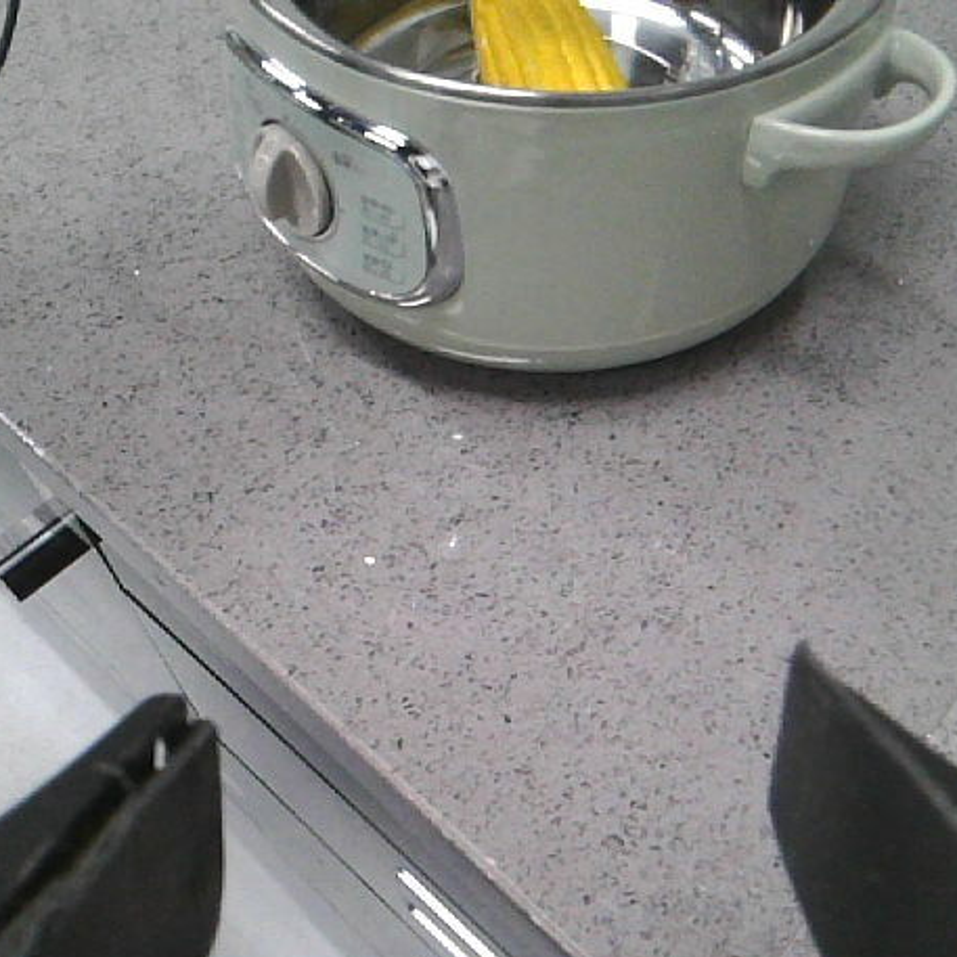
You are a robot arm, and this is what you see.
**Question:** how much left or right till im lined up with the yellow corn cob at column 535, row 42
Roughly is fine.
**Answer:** right 2 cm

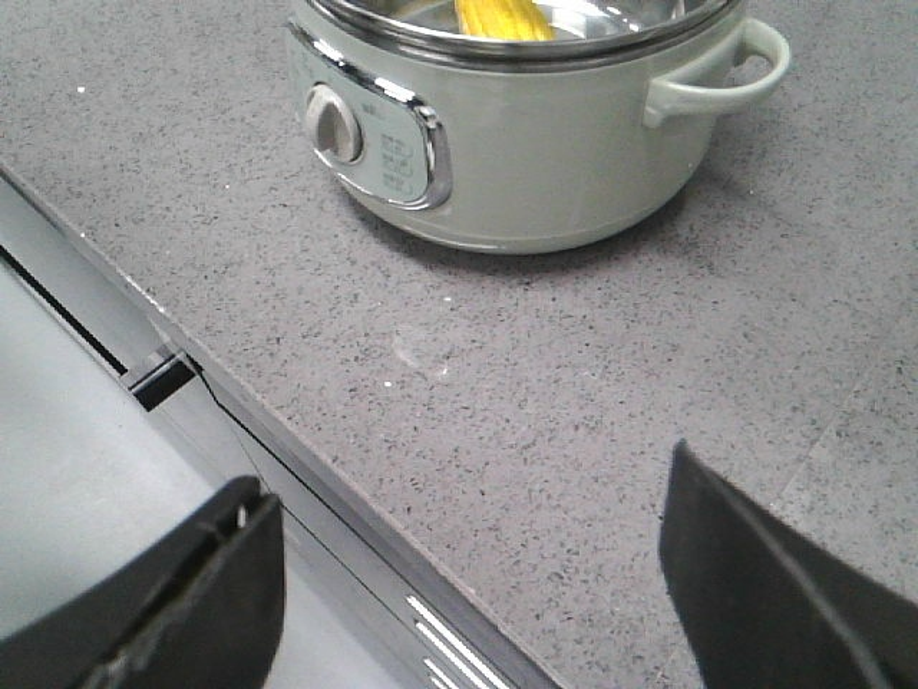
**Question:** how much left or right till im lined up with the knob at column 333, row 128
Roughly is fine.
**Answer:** left 6 cm

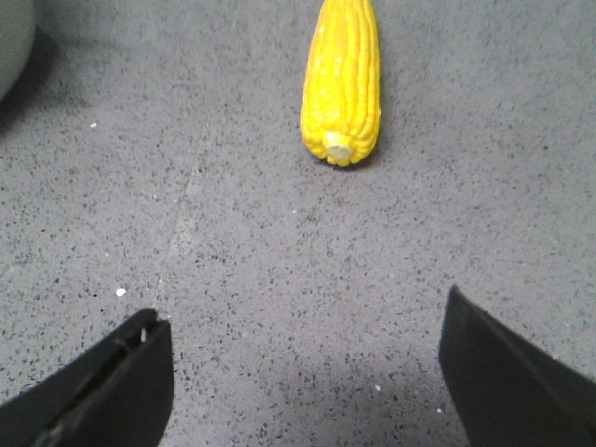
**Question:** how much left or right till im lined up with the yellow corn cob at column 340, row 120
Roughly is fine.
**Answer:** right 2 cm

